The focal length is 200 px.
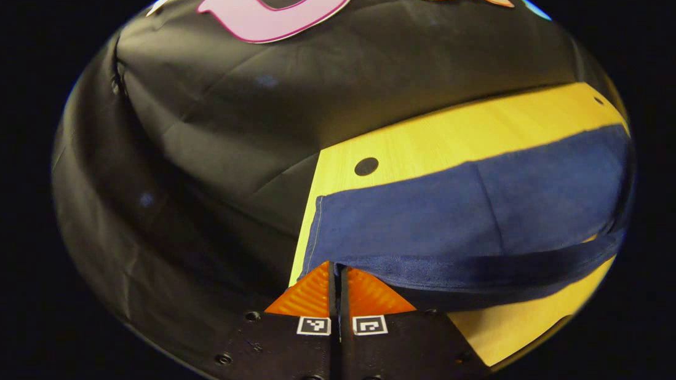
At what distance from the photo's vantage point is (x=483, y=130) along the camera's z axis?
1.004ft

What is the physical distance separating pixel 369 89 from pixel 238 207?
57.4cm

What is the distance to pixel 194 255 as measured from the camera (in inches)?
14.67

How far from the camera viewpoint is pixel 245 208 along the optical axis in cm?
63.1

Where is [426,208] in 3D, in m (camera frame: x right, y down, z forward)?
(0.128, 0.032, 0.264)

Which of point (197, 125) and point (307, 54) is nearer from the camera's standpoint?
point (307, 54)

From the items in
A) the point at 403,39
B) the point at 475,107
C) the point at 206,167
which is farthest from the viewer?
the point at 206,167

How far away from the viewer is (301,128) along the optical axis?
1.526ft

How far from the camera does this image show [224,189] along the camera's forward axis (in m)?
0.57

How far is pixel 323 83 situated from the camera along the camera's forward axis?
36.3cm

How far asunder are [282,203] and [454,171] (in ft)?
1.77

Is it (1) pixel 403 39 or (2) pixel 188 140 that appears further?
(2) pixel 188 140

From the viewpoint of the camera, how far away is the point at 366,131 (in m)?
0.48

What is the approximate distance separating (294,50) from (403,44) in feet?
0.72

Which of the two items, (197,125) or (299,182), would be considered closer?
(197,125)

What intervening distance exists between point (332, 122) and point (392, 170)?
0.21 metres

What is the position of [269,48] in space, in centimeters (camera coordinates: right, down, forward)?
(-14.1, -32.3, 28.3)

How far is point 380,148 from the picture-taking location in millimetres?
424

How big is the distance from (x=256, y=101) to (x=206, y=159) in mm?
257

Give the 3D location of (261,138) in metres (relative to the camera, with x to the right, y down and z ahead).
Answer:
(-0.201, -0.151, 0.473)

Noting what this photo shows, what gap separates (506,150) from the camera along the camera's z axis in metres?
0.25

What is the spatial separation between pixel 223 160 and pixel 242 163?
6.1cm

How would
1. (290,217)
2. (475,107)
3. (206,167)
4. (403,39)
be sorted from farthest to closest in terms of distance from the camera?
(290,217) > (206,167) > (475,107) > (403,39)
